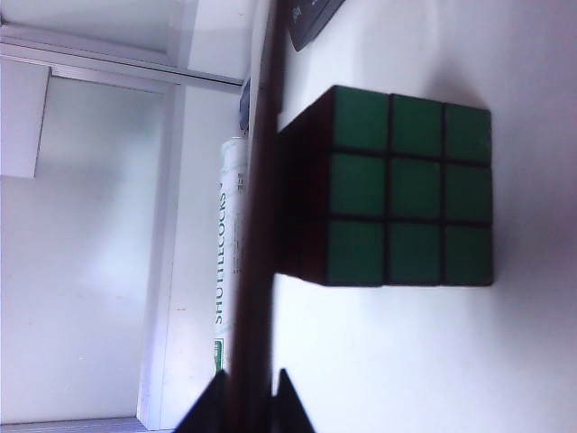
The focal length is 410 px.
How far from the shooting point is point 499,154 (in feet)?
0.43

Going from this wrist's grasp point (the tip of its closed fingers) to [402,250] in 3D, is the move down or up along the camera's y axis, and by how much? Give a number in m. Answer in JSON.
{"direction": "up", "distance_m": 0.027}

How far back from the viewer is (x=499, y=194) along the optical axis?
0.13 metres

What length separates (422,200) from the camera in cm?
12.4

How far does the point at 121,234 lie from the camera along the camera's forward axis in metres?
0.67

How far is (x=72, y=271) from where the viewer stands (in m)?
0.64

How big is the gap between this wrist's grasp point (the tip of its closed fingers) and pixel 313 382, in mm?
191

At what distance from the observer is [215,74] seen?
0.71 meters

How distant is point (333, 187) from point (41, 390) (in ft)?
2.19

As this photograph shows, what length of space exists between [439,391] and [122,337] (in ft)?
1.97

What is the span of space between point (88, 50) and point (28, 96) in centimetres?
11.7

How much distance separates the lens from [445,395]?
0.497 ft

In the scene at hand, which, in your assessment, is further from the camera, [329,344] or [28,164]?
[28,164]

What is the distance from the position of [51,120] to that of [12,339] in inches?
13.31

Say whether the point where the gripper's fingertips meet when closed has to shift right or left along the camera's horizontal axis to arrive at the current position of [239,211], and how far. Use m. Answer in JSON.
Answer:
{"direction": "left", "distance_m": 0.068}

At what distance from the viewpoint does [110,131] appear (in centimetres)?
68.6

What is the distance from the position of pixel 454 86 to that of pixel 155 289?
590 mm

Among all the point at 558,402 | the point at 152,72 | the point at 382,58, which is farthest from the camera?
the point at 152,72

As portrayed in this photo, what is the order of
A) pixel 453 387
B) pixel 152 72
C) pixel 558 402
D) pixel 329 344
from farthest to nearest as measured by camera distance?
pixel 152 72
pixel 329 344
pixel 453 387
pixel 558 402

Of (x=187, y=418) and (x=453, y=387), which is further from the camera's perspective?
(x=453, y=387)

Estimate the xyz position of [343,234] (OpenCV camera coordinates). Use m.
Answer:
(0.014, 0.006, 0.115)

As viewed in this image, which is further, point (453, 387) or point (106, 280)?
point (106, 280)

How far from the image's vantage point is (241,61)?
2.204 ft

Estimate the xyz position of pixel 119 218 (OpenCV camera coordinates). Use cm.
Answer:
(-28.4, 0.6, 67.2)

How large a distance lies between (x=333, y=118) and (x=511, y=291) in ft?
0.25

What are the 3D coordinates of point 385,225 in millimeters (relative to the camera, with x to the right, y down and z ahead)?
(27, 3, 119)

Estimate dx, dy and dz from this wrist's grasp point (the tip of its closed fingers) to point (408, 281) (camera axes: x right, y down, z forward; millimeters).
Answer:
(43, -18, 24)
